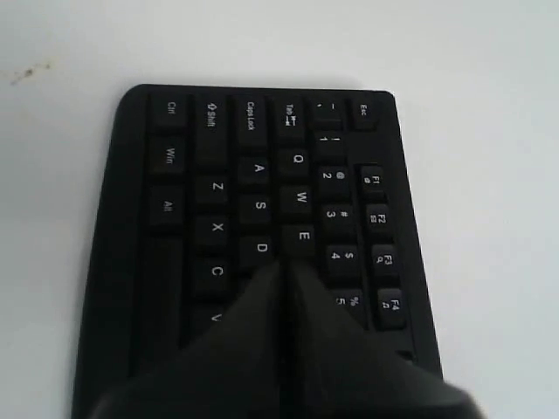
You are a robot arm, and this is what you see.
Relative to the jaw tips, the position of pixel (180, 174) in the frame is higher.
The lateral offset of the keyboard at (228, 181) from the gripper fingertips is 2.4 centimetres left.
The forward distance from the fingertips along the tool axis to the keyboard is 8.5 centimetres.
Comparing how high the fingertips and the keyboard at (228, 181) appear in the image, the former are lower.
